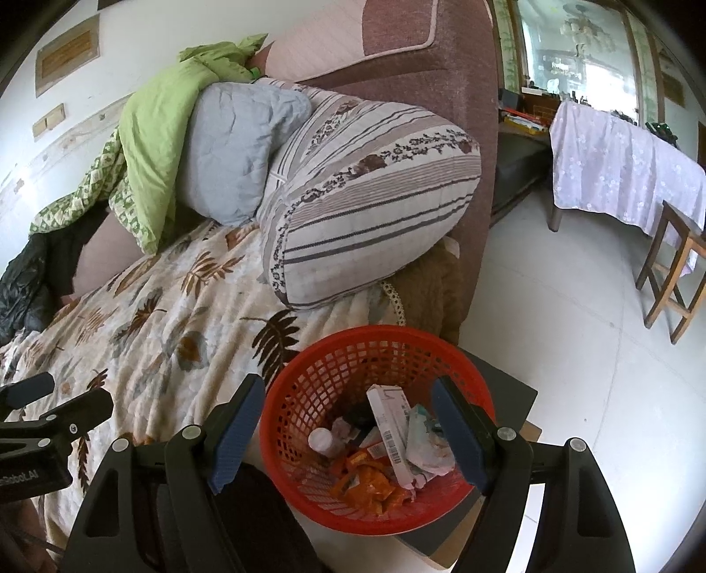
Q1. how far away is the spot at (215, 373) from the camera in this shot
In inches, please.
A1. 11.1 inches

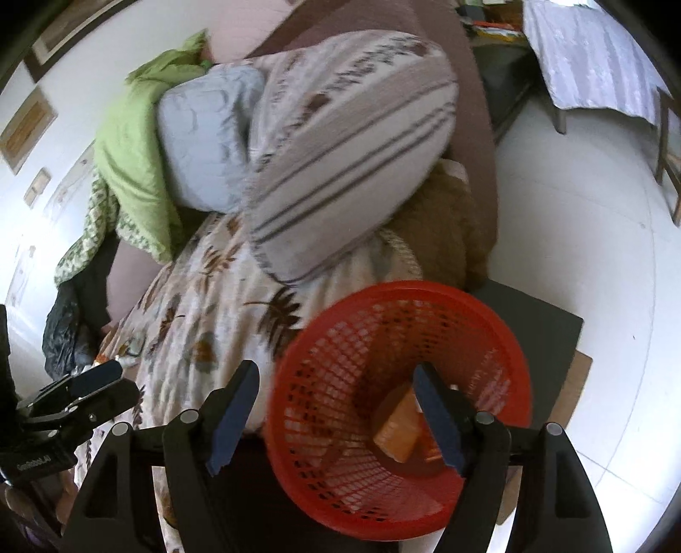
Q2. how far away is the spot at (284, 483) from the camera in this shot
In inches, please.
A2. 6.3 inches

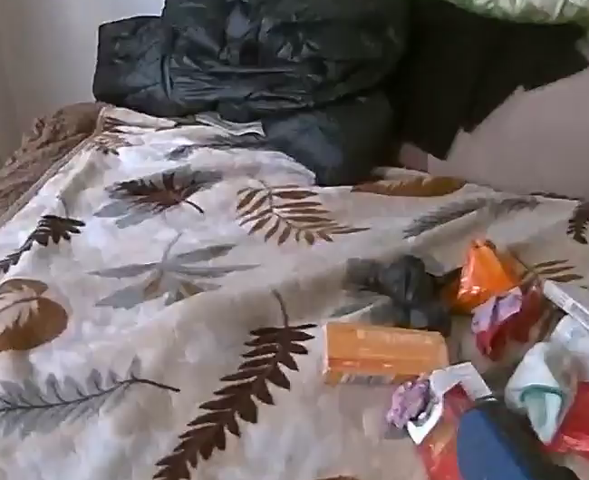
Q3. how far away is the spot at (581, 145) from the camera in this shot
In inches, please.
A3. 28.0 inches

